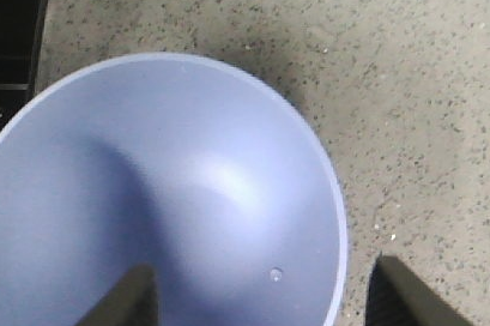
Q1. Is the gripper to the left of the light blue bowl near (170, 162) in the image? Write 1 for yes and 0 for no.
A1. 0

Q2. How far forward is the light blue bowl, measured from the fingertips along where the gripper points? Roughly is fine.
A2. 6 inches.

